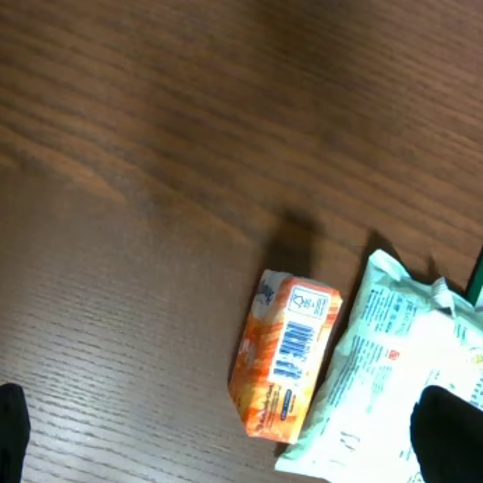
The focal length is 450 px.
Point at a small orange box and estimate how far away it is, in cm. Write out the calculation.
Location: (295, 306)
Endpoints: (255, 435), (304, 279)
Size in pixels = sqrt((304 - 255)**2 + (435 - 279)**2) = 164 px
Real size ~ 7.4 cm
Distance = focal length * real size / size in pixels = 450 * 7.4 / 164 = 20.3 cm
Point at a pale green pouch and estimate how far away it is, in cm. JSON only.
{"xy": [416, 344], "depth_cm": 23.4}
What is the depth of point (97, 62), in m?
0.243
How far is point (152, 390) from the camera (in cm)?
25.0
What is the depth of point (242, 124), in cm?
25.2
